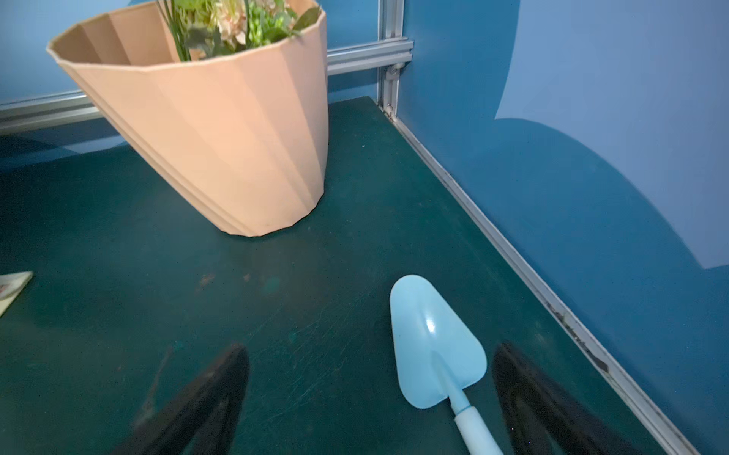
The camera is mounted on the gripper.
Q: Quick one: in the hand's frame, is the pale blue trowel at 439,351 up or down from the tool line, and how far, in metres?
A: down 0.101 m
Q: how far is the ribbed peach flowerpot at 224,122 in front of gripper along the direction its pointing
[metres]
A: 0.129 m
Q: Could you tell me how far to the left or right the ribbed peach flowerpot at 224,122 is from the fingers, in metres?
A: left 0.103 m
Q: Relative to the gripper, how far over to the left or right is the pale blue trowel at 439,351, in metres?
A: right 0.061 m
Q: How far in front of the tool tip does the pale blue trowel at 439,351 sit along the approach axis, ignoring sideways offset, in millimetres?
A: 80 mm
